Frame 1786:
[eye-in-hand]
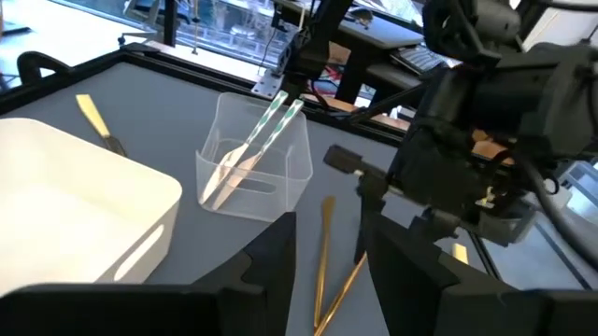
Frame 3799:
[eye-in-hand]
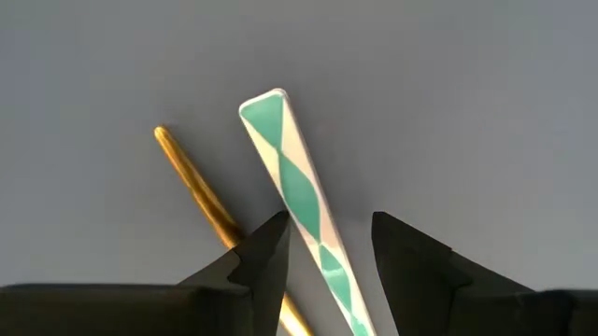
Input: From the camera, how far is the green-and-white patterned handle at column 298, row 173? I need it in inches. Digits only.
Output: 4.1
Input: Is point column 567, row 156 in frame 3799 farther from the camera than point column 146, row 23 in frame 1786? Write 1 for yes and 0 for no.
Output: 0
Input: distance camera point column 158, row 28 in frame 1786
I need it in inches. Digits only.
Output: 95.1
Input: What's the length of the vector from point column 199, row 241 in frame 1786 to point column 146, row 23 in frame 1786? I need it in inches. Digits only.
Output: 108.2
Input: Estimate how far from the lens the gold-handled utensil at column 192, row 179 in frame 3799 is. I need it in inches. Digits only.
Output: 4.0
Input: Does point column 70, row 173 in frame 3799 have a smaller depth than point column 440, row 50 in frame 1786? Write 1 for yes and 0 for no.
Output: 1
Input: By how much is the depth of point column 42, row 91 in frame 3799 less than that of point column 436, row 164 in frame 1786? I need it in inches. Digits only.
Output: 5.8
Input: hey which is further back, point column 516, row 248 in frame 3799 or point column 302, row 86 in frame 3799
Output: point column 516, row 248 in frame 3799
